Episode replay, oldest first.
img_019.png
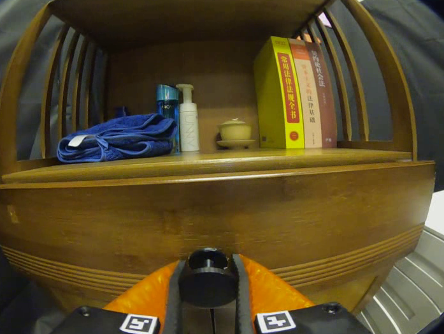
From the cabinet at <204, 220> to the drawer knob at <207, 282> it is 0.057 meters.
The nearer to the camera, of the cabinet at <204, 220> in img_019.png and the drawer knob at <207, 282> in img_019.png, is the drawer knob.
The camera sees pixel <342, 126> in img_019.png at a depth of 0.379 meters.
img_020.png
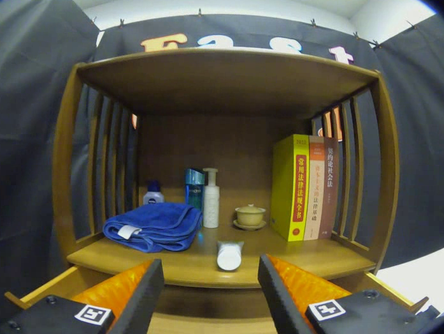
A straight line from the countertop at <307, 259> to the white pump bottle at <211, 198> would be 0.325 meters long.
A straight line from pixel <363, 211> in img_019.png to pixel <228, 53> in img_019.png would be 0.571 meters long.
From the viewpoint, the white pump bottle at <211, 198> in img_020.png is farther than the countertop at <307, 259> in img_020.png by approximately 0.223 meters.
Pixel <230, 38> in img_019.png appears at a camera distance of 0.513 meters.
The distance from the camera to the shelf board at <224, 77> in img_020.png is 0.409 meters.
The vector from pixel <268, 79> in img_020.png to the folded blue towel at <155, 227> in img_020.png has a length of 0.443 meters.
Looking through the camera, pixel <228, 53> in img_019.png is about 0.525 meters away.
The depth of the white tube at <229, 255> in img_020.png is 0.333 meters.
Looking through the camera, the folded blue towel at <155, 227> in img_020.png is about 0.420 meters away.
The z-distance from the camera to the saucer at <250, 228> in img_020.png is 0.552 meters.
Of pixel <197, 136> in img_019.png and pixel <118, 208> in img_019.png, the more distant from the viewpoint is pixel <197, 136> in img_019.png.
